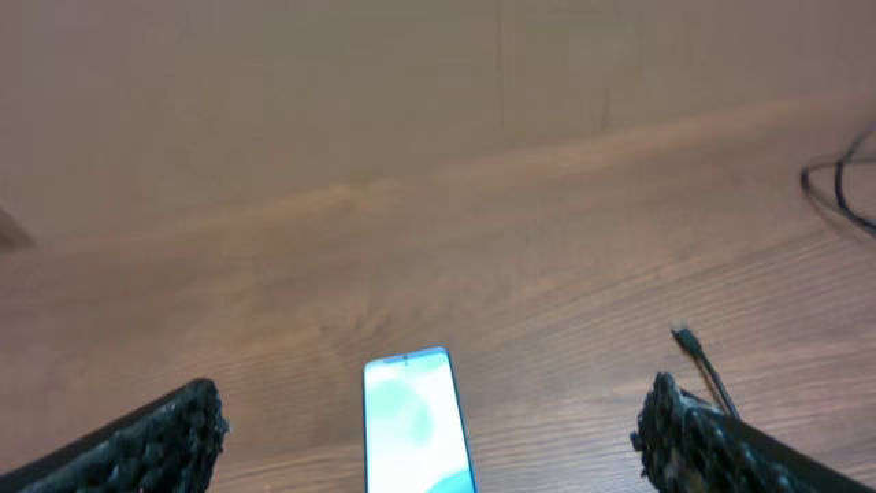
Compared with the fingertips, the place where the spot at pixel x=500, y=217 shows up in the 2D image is higher.
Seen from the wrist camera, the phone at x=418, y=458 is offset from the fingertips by 1.5 centimeters left.
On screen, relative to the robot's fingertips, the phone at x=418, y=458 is lower.
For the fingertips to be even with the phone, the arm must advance 14.5 centimeters.
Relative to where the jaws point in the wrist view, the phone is 19.9 centimeters down.
